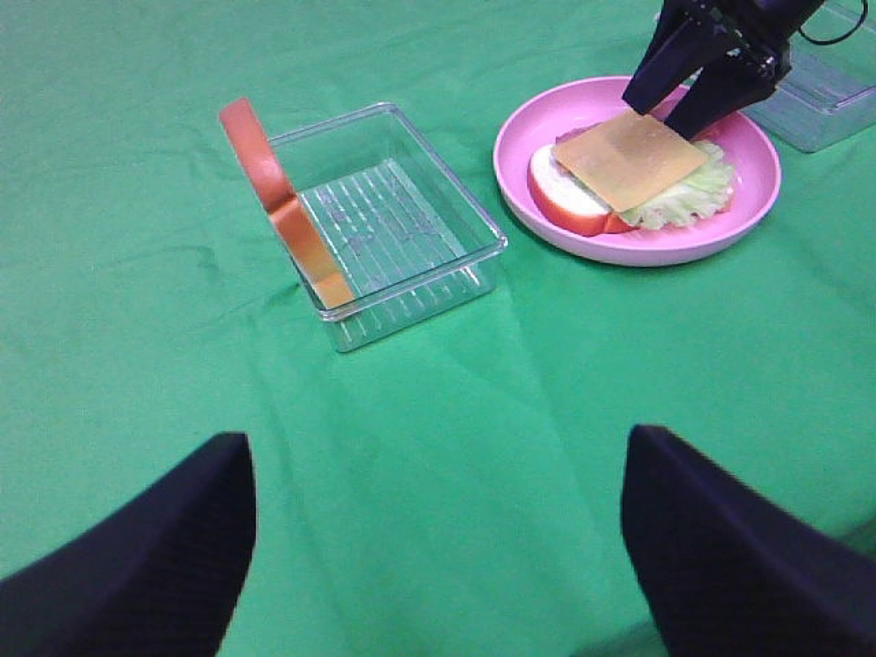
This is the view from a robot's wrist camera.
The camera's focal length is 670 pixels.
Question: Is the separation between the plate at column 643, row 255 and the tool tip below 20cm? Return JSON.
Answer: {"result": false}

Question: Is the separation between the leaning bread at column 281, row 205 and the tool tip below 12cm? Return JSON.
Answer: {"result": false}

